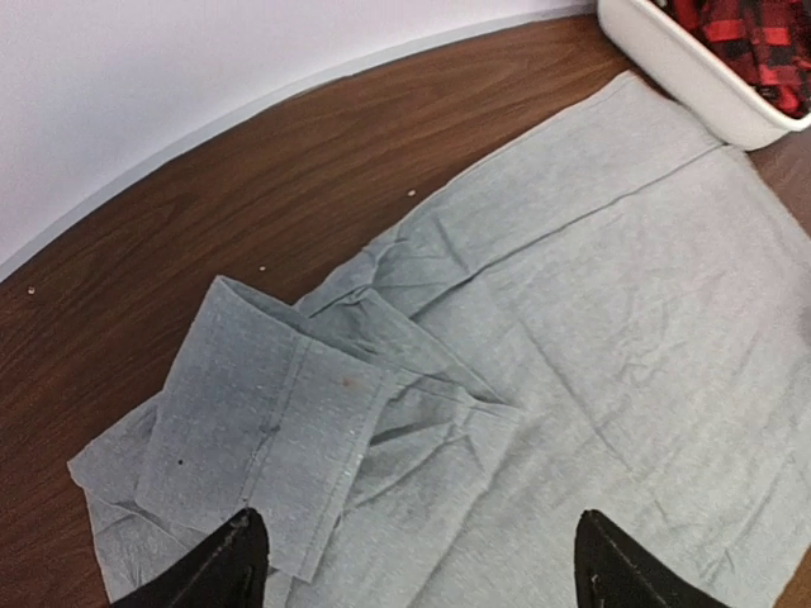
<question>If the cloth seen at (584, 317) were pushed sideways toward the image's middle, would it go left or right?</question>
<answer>left</answer>
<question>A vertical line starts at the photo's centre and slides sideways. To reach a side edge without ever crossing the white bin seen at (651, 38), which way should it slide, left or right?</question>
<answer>left</answer>
